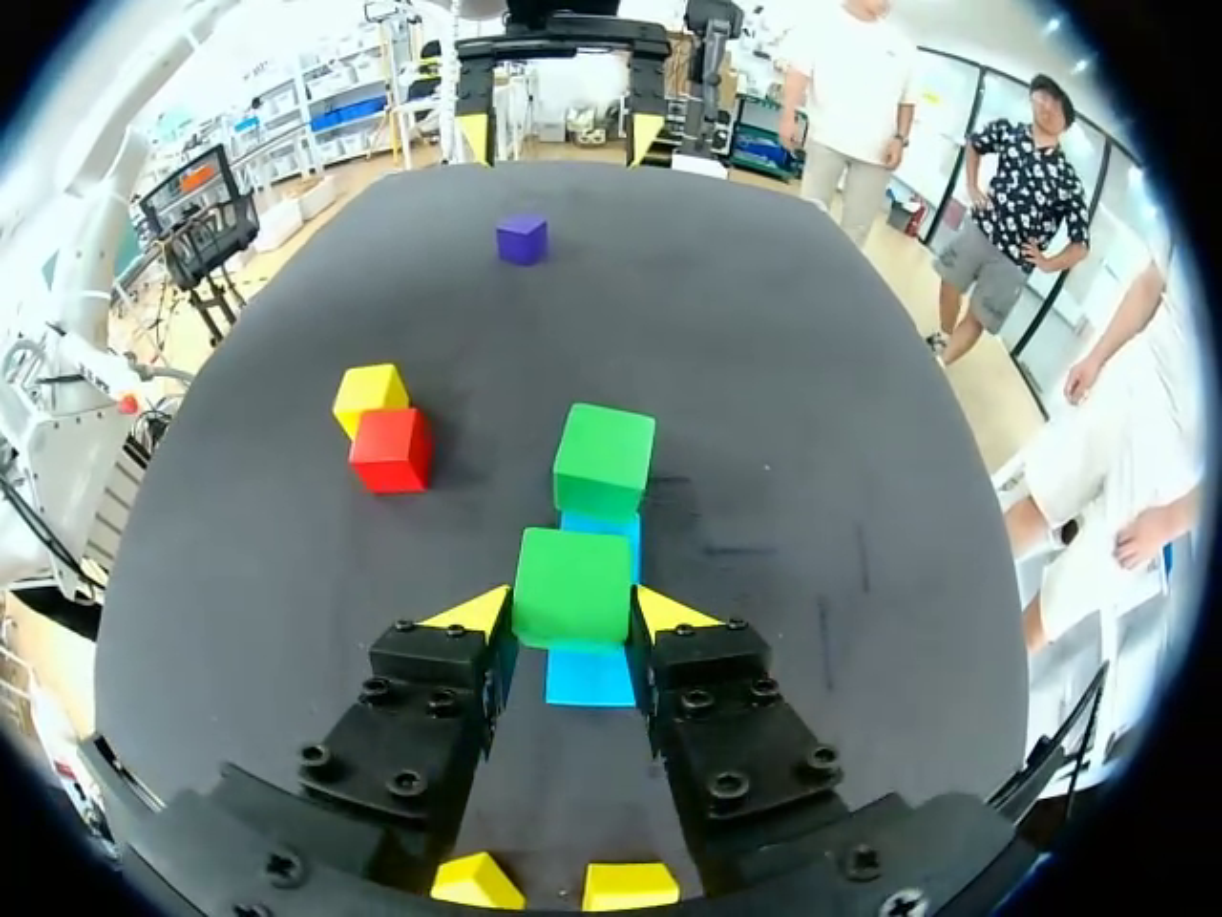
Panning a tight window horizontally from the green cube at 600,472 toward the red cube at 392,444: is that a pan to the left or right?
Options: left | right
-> left
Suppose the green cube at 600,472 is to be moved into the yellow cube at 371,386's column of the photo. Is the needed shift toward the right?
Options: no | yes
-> no
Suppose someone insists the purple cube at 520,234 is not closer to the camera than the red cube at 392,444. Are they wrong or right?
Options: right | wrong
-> right
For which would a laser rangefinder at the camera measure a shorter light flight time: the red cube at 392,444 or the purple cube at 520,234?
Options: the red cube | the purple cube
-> the red cube
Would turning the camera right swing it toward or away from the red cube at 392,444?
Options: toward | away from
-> away from
